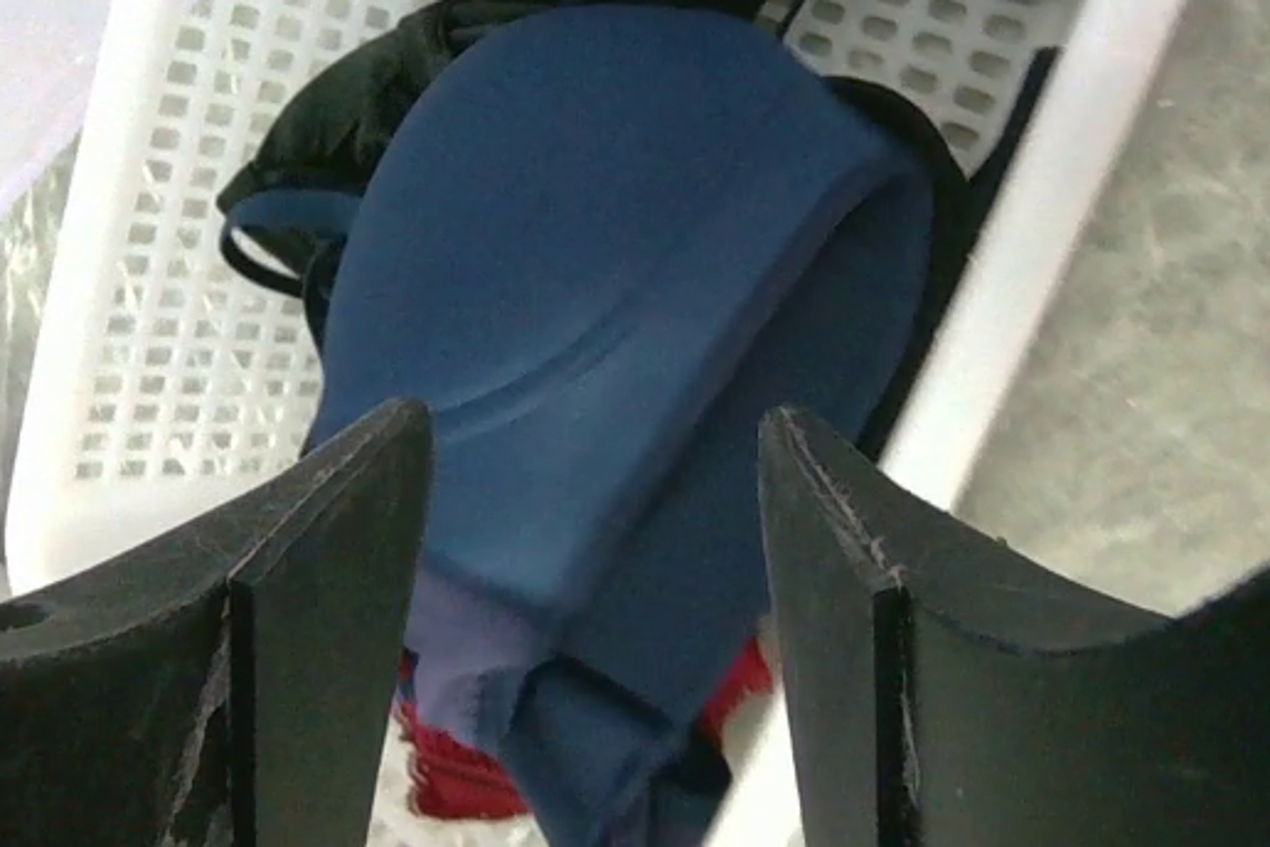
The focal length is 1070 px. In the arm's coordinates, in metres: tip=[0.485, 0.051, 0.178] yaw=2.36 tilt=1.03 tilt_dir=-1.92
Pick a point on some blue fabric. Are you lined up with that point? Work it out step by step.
Blue fabric: pixel (633, 262)
Spot straight below the gripper: (837, 395)
Error right in the image ≈ -0.029 m
Error up in the image ≈ 0.026 m
Image right, in the arm's axes = (cos(yaw), sin(yaw)) = (cos(2.36), sin(2.36)) = (-0.710, 0.704)
Image up, in the arm's axes = (-sin(yaw), cos(yaw)) = (-0.704, -0.710)
Move = error right × image right + error up × image up = -0.029 × (-0.710, 0.704) + 0.026 × (-0.704, -0.710) = (0.002, -0.039) m
Target = tip + move = (0.485, 0.051) + (0.002, -0.039) = (0.487, 0.012) m
Length of the move = √(0.002² + (-0.039)²) = 0.039 m
Lined up (within 0.02 m)? 0.039 ≥ 0.02, so no
